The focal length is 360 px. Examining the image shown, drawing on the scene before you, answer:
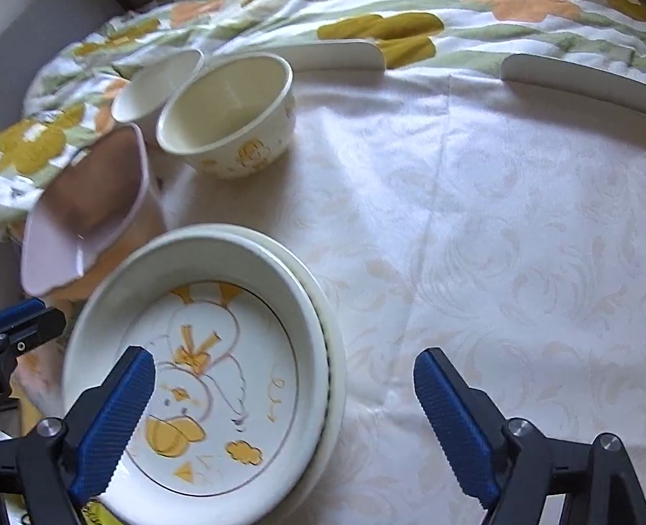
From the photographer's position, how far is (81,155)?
0.911 feet

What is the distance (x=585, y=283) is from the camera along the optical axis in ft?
0.57

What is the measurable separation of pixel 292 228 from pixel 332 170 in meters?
0.06

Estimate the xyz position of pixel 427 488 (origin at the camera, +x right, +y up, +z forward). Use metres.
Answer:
(0.057, -0.115, 0.153)

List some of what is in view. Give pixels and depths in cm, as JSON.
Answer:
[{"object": "floral quilt", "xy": [399, 8], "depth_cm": 63.8}, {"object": "round table", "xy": [515, 266], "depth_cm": 19.4}, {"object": "duck drawing", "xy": [209, 371], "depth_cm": 19.4}, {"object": "mauve square bowl", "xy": [93, 219], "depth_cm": 31.5}]

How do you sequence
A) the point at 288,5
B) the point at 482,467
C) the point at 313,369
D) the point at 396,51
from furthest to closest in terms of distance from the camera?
the point at 288,5 → the point at 396,51 → the point at 313,369 → the point at 482,467

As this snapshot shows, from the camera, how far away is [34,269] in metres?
0.24

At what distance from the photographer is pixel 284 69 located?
24.0 cm

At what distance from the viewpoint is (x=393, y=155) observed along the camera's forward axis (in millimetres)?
253

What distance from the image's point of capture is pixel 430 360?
105 millimetres

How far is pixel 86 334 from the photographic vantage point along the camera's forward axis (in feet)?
0.67

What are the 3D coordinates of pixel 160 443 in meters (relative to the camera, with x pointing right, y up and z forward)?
(-0.094, -0.109, 0.180)

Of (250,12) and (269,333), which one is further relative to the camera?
(250,12)

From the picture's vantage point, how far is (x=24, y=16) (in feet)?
2.38

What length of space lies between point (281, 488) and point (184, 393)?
0.279 ft

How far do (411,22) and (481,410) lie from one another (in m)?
0.75

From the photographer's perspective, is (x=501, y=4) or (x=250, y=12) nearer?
(x=501, y=4)

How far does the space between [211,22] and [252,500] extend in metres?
1.08
